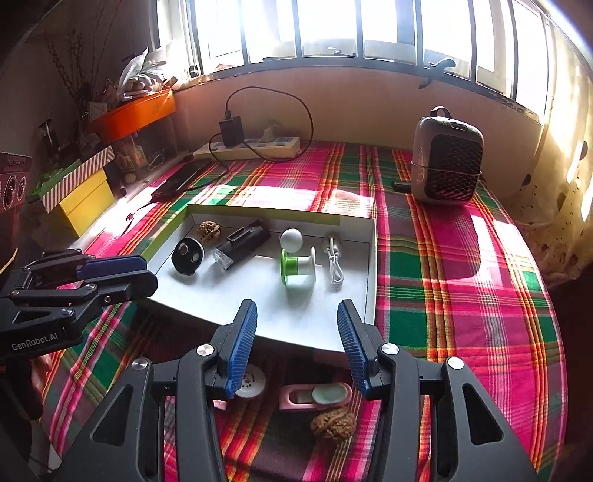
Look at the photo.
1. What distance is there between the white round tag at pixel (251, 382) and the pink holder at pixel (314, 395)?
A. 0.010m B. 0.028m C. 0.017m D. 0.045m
D.
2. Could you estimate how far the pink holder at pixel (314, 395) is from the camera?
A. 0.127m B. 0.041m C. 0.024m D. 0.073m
A.
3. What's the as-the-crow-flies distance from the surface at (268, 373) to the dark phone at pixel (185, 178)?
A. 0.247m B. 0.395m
B.
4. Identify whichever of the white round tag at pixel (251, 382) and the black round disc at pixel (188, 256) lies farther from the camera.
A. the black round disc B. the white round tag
A.
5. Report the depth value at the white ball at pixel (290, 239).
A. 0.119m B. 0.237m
B.
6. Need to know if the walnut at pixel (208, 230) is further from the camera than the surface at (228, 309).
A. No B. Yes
B.
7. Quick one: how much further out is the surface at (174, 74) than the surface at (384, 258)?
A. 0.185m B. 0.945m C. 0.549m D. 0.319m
A.
